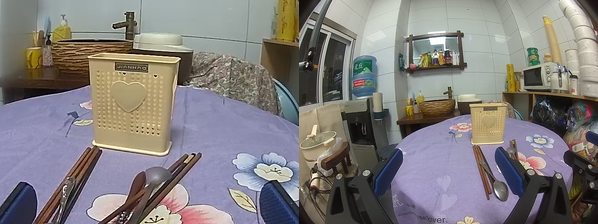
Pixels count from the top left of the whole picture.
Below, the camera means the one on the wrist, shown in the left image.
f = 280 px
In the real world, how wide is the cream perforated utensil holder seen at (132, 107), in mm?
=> 131 millimetres
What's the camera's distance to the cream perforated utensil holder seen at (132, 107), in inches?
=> 17.2 inches
